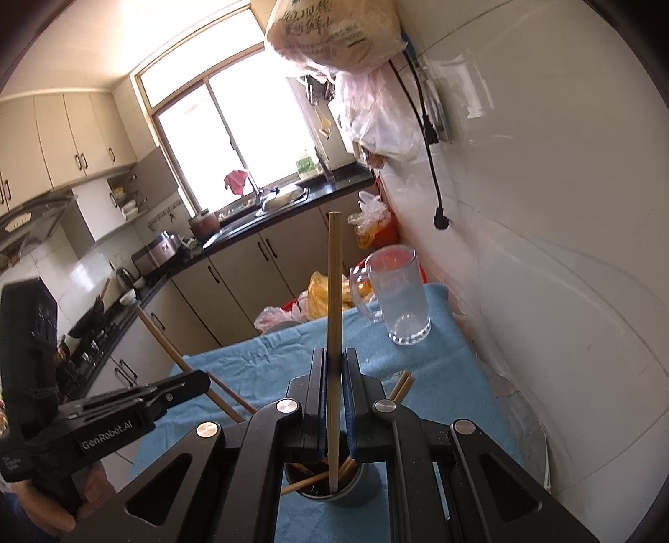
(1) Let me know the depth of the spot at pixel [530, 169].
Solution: around 8.1 inches
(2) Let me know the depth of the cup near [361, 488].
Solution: around 7.8 inches
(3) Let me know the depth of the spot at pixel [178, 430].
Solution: around 16.2 inches
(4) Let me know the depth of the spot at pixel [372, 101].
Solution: around 17.5 inches
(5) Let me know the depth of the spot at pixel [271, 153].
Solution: around 67.0 inches
